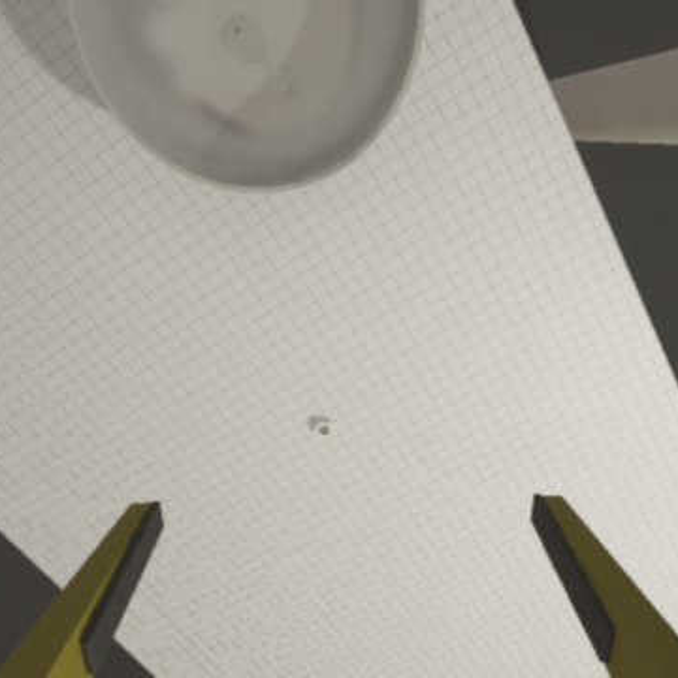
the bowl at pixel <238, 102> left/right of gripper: Left
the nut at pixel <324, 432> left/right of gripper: Left
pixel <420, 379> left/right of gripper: Right
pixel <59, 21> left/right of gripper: Left
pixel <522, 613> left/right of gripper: Right
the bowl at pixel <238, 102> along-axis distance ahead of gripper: 23.9cm
